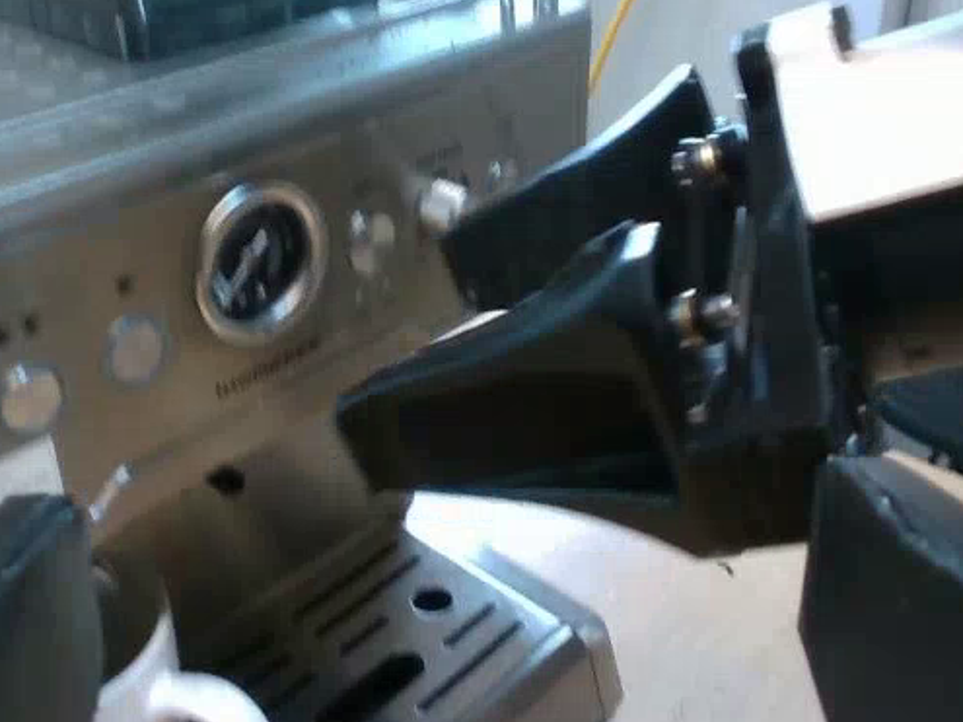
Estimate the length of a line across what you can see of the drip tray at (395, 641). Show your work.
Physical size ≈ 16.5 cm
Edge pixels: (226, 632), (606, 632)
Size in pixels = 606 - 226 = 380 px
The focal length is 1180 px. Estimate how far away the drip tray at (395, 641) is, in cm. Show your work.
Depth = focal length × physical size / size in pixels = 1180 × 16.5 / 380 = 51.2 cm
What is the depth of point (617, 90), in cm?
152.3
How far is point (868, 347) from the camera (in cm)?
20.4
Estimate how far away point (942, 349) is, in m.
0.20
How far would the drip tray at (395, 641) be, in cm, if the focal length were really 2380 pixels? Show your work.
Depth = focal length × physical size / size in pixels = 2380 × 16.5 / 380 = 103.3 cm
